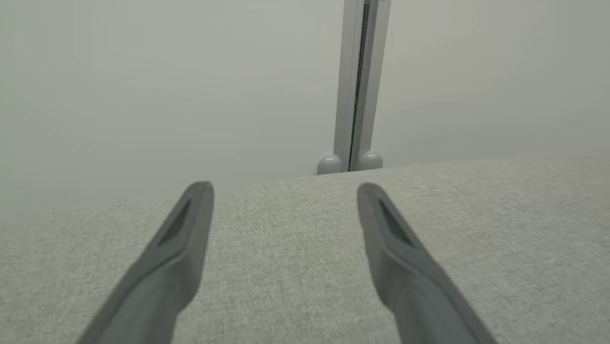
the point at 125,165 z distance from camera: 54 cm.
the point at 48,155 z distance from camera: 51 cm.
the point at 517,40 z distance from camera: 61 cm.
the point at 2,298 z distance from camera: 17 cm.
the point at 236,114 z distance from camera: 55 cm.
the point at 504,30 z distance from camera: 59 cm.
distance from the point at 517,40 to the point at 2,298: 71 cm.
